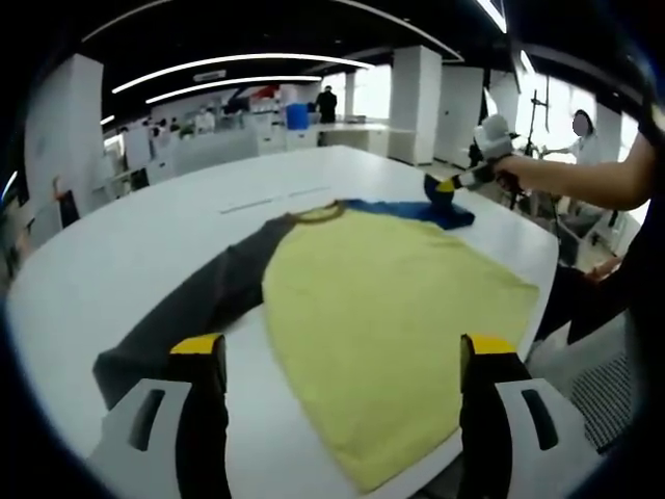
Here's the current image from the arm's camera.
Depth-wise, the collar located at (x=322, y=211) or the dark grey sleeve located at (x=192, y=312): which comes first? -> Closer: the dark grey sleeve
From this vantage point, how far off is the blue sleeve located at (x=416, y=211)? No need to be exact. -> I'd estimate 466 millimetres.
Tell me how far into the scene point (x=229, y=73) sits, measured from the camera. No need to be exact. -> 3693 millimetres, roughly.
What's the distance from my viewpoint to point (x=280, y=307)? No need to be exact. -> Roughly 251 millimetres.
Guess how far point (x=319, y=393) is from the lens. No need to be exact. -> 169 millimetres, roughly.
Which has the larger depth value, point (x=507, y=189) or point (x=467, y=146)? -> Farther: point (x=467, y=146)
